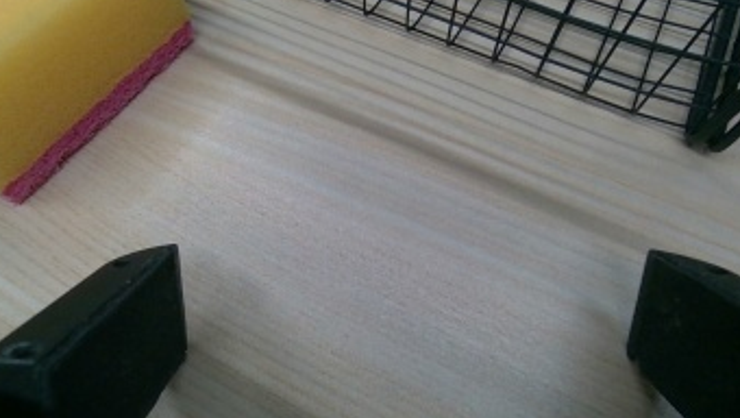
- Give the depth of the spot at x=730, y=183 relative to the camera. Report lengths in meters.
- around 0.116 m
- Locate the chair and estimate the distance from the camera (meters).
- I can't tell, because I don't see any chair.
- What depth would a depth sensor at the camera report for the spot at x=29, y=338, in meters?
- around 0.053 m
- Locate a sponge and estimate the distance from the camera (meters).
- x=31, y=66, 0.100 m
